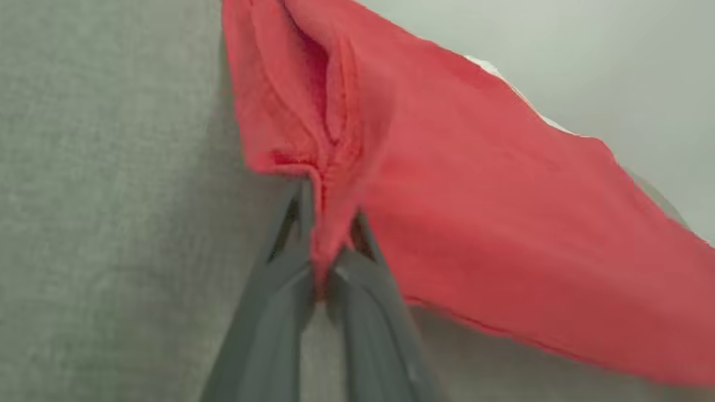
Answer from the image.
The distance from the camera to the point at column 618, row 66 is 26.3 in.
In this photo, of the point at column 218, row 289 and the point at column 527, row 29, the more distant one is the point at column 527, row 29.
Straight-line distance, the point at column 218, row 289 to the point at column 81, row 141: 2.7 in.
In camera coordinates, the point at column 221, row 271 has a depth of 6.0 in.
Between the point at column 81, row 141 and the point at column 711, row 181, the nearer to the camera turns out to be the point at column 81, row 141.
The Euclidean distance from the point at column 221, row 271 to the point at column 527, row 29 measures 22.1 in.
